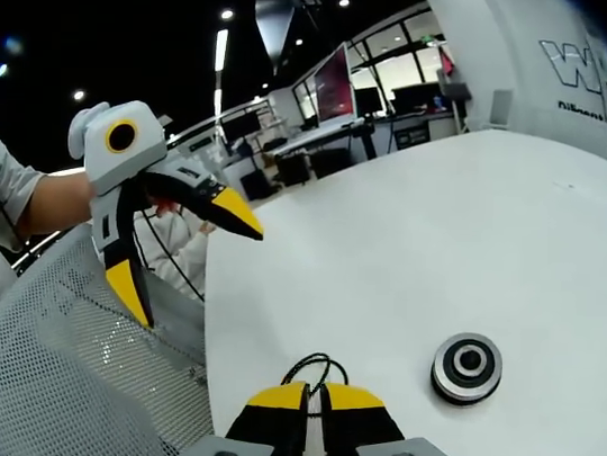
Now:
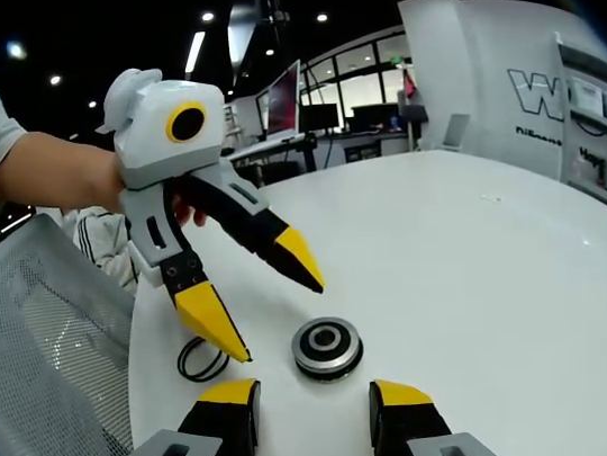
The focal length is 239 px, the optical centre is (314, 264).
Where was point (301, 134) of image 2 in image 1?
[360, 118]
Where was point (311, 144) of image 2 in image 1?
[369, 129]
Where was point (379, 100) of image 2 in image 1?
[418, 80]
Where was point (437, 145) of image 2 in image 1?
[485, 124]
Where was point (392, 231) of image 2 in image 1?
[488, 223]
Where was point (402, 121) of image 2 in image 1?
[446, 100]
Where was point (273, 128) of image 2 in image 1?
[326, 115]
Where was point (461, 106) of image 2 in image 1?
[501, 81]
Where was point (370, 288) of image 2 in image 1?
[487, 291]
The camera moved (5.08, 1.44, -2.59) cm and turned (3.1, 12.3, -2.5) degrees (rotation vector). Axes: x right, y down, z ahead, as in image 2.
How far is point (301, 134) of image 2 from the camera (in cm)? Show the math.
In image 1: (360, 118)
Lens distortion: too large to triangulate
Depth by eye ≈ 56.9 cm
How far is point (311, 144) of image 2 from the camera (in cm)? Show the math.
In image 1: (369, 129)
Lens distortion: too large to triangulate
Depth by eye ≈ 67.0 cm
